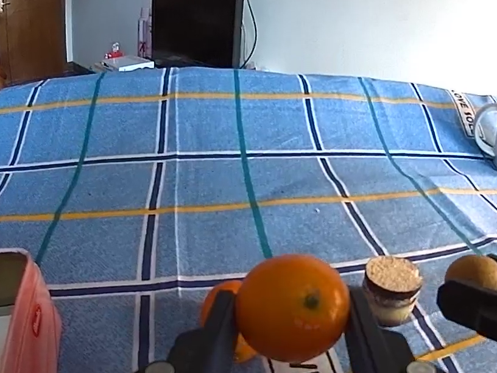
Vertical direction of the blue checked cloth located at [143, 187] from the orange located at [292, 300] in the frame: up
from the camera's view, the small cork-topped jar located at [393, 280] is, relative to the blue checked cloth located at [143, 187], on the right.
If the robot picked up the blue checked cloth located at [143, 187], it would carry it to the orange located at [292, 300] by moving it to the right in the frame.
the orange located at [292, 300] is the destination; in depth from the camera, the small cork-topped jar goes closer
